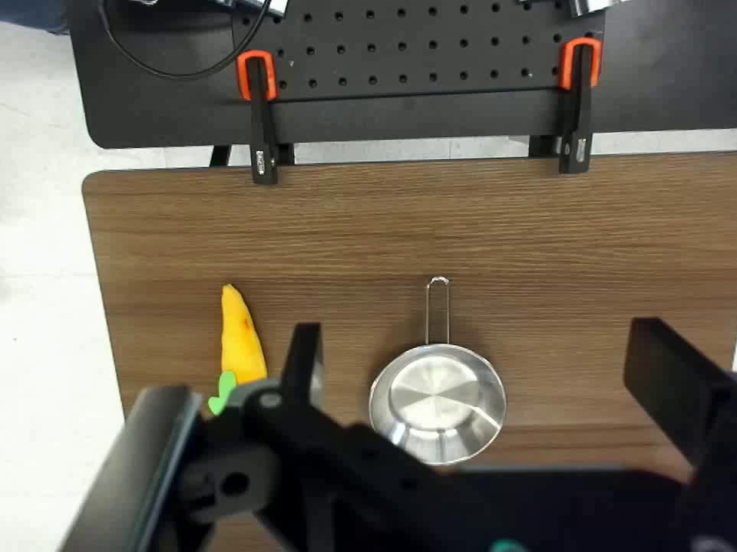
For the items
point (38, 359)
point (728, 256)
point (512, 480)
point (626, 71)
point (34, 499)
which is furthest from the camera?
point (34, 499)

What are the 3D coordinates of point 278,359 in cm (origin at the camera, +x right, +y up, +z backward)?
(-9.1, -8.5, -57.4)

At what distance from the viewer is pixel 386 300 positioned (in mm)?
547

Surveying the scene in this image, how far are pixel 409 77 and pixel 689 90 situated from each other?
23.7 cm

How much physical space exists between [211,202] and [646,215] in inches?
15.68

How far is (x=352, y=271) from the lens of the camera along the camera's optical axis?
53.8 cm

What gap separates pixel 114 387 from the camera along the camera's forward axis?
4.638ft

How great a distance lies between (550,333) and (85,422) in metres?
1.311

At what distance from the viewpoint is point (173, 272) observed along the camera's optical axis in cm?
54.7

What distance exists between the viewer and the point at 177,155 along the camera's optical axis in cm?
120.0

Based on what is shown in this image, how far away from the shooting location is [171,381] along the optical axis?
1.930 feet

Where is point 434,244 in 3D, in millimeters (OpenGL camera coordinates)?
(61, 30, -526)

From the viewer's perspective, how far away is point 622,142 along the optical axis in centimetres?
102.6

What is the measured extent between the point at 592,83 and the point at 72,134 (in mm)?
1108

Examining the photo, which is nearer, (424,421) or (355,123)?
(355,123)

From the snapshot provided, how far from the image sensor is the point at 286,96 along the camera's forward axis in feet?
1.540

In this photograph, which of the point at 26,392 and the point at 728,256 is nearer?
the point at 728,256

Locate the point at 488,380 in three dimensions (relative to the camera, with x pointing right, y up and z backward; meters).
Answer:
(0.119, -0.104, -0.554)

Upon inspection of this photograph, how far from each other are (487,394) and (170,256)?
337 millimetres

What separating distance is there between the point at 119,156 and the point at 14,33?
0.294 m

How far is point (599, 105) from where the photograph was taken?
475 millimetres

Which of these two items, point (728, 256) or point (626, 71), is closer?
point (626, 71)

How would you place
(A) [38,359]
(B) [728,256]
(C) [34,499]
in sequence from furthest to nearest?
(C) [34,499] → (A) [38,359] → (B) [728,256]
